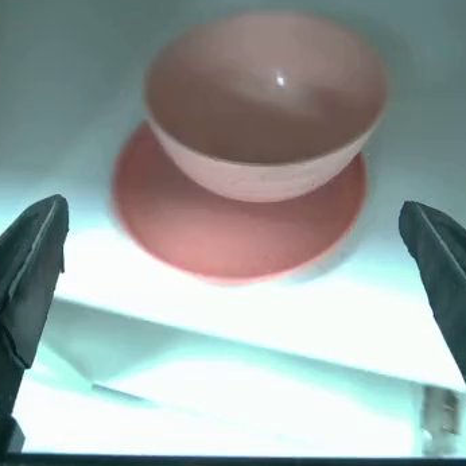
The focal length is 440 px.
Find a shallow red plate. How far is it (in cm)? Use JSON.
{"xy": [230, 241], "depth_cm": 31.1}
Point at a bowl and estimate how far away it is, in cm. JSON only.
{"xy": [267, 88], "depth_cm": 35.4}
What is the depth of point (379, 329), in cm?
28.6
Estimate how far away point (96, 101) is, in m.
0.432
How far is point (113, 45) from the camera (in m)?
0.480
